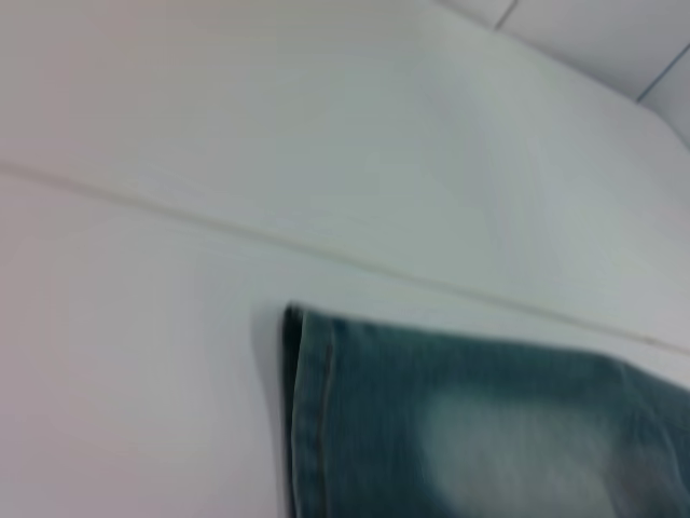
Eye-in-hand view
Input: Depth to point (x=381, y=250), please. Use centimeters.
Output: 43.7 centimeters
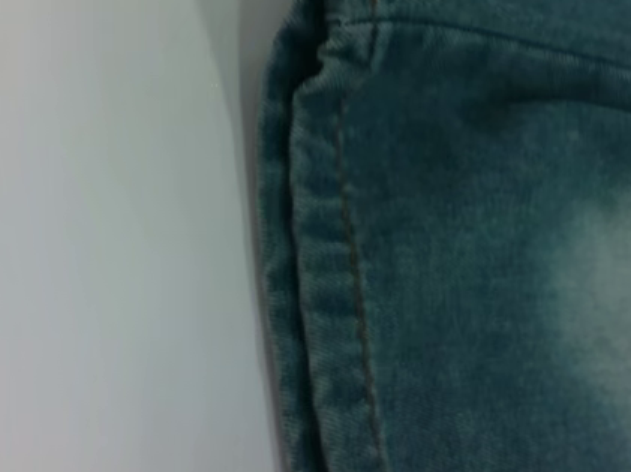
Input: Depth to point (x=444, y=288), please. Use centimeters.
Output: 22.5 centimeters
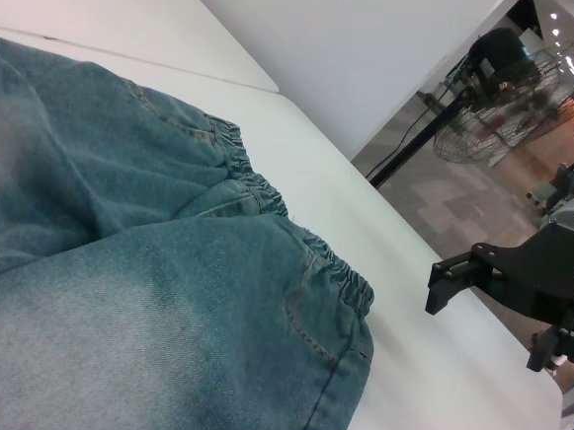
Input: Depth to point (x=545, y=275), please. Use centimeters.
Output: 46.6 centimeters
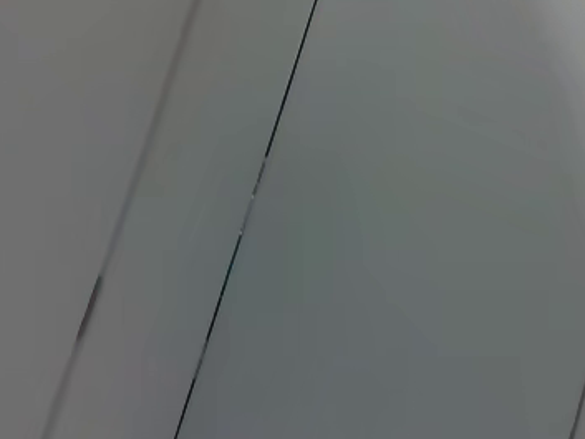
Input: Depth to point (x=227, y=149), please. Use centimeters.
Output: 99.5 centimeters
